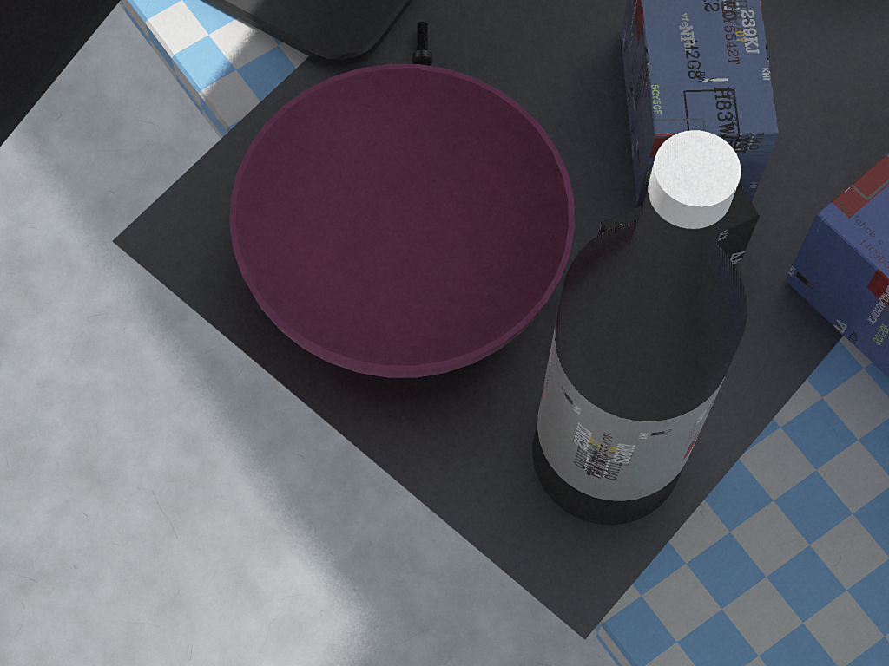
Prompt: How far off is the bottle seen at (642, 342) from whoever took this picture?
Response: 0.669 m

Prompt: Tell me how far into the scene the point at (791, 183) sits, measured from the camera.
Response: 0.934 m

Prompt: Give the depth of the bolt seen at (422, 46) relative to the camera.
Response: 0.955 m

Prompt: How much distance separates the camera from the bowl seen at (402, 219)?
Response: 0.917 m

